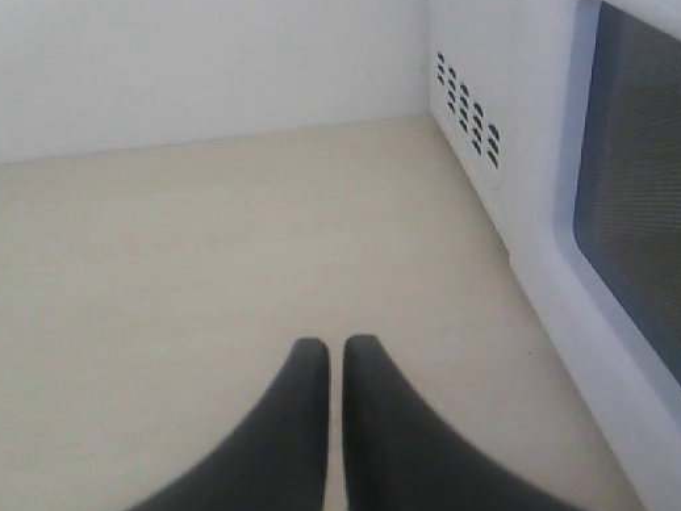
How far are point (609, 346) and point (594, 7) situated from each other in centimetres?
15.6

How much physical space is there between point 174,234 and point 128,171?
0.138 meters

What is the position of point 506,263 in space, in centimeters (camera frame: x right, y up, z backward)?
(11.2, -0.5, -43.6)

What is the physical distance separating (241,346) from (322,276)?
81mm

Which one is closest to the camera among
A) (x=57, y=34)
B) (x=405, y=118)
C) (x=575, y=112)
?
(x=575, y=112)

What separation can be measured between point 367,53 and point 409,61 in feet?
0.139

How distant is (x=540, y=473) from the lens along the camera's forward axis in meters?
0.302

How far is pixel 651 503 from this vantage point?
0.907ft

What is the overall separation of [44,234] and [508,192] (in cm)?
36.2

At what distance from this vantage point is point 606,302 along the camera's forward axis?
309 mm

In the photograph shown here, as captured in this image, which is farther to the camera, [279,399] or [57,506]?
[57,506]

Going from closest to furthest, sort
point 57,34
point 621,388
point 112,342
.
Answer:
point 621,388, point 112,342, point 57,34

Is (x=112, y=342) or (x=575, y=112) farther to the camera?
(x=112, y=342)

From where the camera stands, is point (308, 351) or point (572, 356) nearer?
point (308, 351)

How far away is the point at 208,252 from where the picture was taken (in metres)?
0.478

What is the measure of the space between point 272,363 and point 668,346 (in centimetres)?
20.5

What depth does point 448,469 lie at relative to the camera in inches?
2.86

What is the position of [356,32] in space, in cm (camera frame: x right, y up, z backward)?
(1.5, 20.9, -59.9)

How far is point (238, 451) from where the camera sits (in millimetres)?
77

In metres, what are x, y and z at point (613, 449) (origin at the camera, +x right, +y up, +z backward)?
(0.126, -0.090, -0.307)

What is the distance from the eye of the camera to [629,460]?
29.3 centimetres

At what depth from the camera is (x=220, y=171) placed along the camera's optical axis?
59.1 centimetres

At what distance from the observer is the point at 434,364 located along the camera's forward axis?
36.5cm
